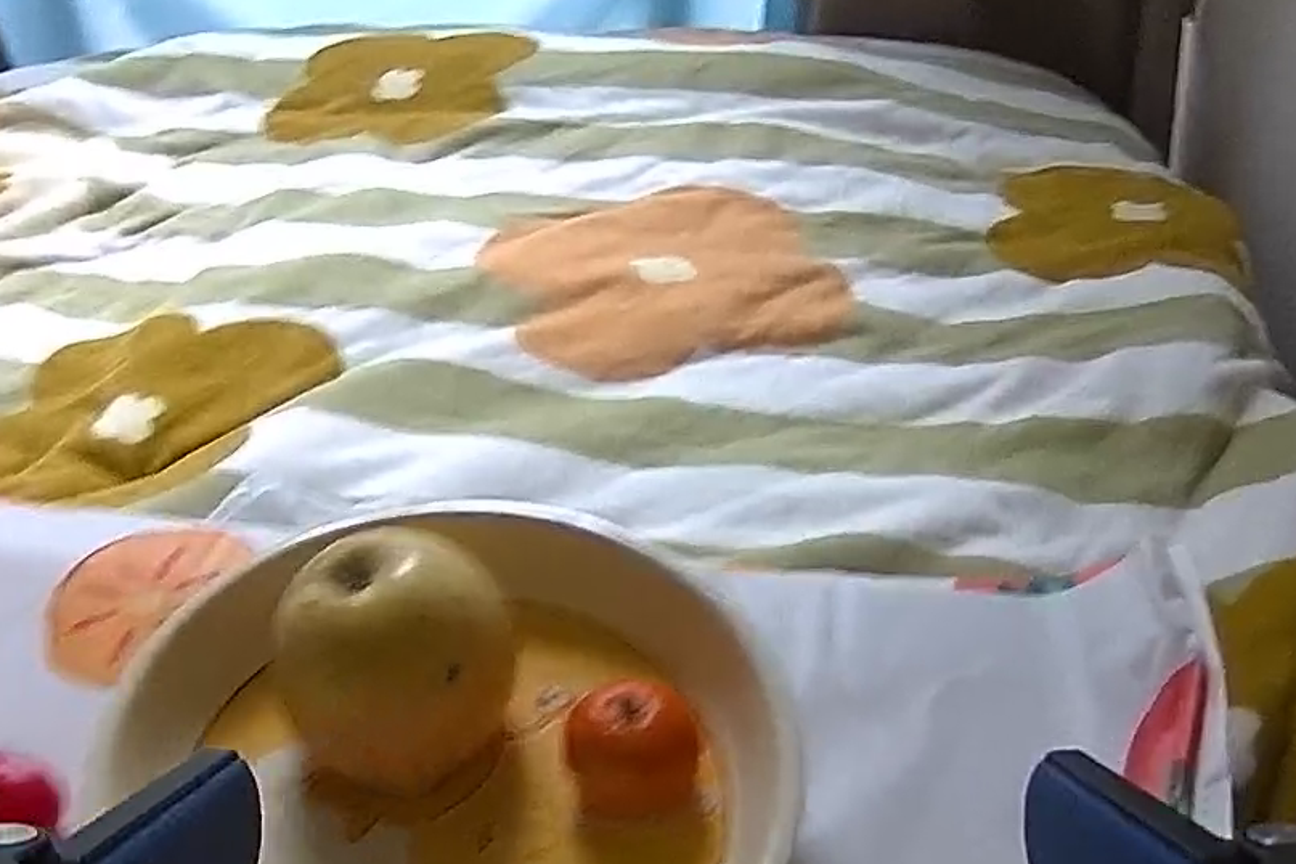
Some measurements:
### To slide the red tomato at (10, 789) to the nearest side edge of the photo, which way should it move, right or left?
left

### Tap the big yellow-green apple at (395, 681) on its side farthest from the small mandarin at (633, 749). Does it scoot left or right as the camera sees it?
right

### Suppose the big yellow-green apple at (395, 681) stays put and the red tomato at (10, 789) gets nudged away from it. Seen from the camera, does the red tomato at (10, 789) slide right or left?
left

